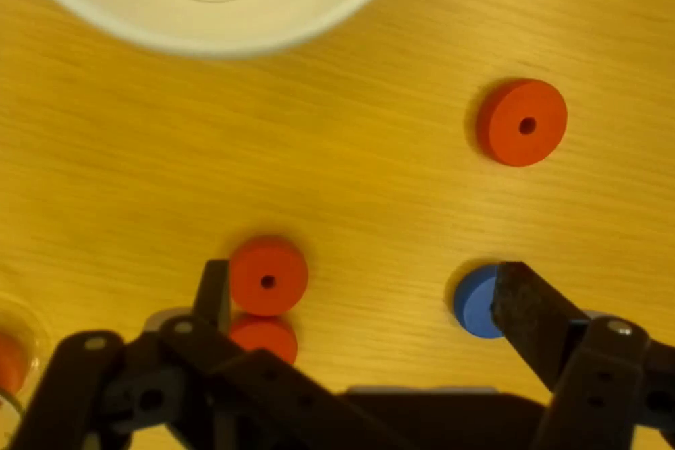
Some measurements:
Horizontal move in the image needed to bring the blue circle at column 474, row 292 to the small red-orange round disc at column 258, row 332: left.
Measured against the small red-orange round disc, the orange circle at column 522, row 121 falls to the right in the image.
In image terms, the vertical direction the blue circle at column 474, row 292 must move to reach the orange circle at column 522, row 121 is up.
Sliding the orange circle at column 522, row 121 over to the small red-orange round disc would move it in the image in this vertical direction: down.
